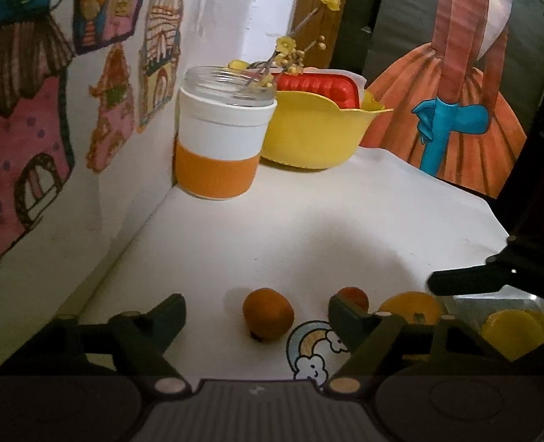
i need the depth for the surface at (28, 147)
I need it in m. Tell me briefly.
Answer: The surface at (28, 147) sits 0.072m from the camera.
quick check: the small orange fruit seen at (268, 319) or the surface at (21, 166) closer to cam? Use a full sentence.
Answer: Looking at the small orange fruit seen at (268, 319) and the surface at (21, 166), what sits nearer the lens is the surface at (21, 166).
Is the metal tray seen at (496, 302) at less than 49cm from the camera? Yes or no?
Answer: yes
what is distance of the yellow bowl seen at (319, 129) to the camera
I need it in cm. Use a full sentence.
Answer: Measured from the camera, the yellow bowl seen at (319, 129) is 28.9cm away.
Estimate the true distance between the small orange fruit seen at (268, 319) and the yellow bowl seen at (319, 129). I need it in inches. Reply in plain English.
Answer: Straight-line distance, the small orange fruit seen at (268, 319) to the yellow bowl seen at (319, 129): 8.1in.
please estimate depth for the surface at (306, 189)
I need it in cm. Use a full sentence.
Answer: In camera coordinates, the surface at (306, 189) has a depth of 31.9cm.
